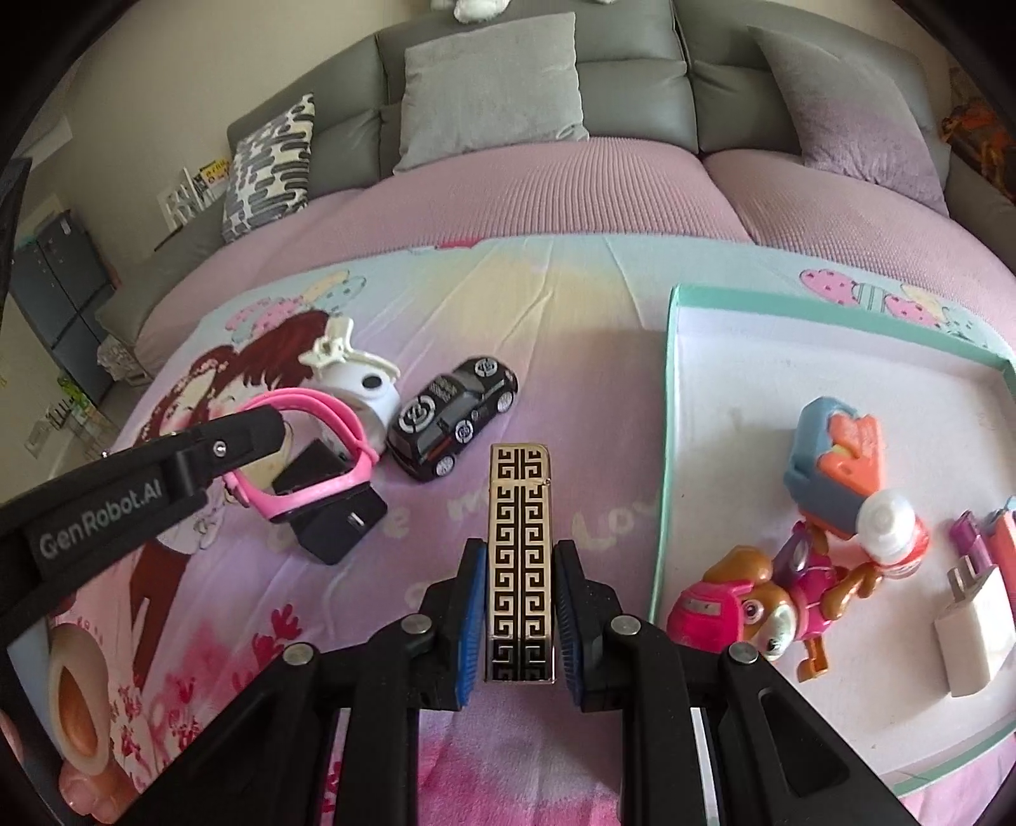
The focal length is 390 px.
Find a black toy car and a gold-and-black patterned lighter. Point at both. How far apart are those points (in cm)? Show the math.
Black toy car: pixel (454, 413), depth ≈ 17.6 cm
Gold-and-black patterned lighter: pixel (519, 560), depth ≈ 10.8 cm
Gap across the image ≈ 5.5 cm
Depth gap = 17.6 - 10.8 = 6.8 cm
Distance = √(gap across the image² + depth gap²) = √(5.5² + 6.8²) = 8.7 cm
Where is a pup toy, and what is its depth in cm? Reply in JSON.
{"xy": [762, 604], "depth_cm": 8.9}
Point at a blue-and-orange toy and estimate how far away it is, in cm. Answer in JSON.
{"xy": [832, 458], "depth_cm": 9.7}
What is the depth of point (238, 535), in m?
0.188
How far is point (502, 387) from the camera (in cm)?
18.9
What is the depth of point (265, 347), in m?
0.299
